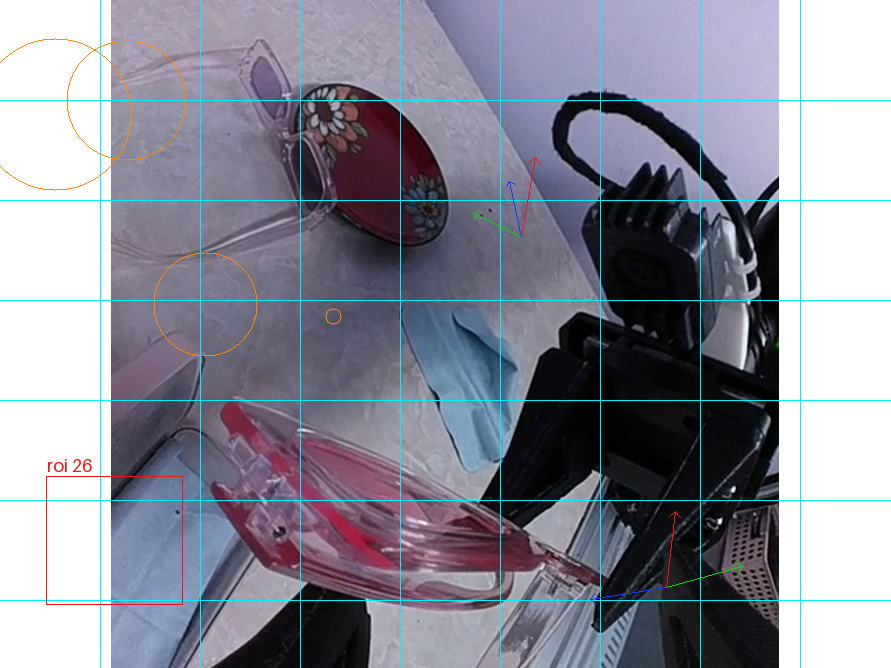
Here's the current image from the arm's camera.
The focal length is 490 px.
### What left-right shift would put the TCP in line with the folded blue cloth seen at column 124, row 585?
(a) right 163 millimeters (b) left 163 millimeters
(b) left 163 millimeters

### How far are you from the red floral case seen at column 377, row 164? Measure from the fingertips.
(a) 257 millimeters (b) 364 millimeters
(b) 364 millimeters

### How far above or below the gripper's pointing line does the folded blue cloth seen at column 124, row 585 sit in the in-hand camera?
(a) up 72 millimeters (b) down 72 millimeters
(b) down 72 millimeters

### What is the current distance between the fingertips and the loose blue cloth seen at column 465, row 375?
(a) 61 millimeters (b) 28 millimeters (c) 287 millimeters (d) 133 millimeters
(c) 287 millimeters

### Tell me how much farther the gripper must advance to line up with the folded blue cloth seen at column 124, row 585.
22 millimeters

